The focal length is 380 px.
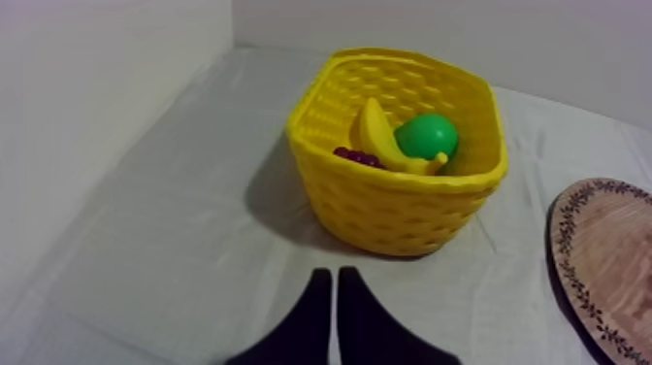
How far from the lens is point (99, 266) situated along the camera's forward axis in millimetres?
337

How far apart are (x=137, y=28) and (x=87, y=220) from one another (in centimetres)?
26.6

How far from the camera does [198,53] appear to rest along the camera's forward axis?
0.61 m

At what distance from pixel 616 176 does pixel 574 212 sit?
0.546 feet

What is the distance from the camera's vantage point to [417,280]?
0.34 m

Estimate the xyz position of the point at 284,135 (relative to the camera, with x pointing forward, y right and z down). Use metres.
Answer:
(0.493, -0.054, -0.067)

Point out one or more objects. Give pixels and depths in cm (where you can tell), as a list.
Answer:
- dark red fruit (356,155)
- green pear (426,134): 41.3 cm
- banana (381,141): 42.1 cm
- yellow basket (398,209): 29.6 cm

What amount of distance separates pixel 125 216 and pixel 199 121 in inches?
7.68

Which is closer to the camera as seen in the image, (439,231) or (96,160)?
(439,231)

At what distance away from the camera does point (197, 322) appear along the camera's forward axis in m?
0.30

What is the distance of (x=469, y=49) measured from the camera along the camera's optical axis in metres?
0.62

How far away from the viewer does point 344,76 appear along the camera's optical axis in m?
0.45

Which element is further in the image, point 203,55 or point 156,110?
point 203,55

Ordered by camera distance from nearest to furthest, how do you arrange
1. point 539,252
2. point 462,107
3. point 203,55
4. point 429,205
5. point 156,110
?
point 429,205, point 539,252, point 462,107, point 156,110, point 203,55

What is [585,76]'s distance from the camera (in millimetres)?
576

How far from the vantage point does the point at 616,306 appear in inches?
11.44

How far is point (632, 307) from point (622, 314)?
20 mm

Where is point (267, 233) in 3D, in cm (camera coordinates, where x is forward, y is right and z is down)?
(37.2, -5.9, 4.8)
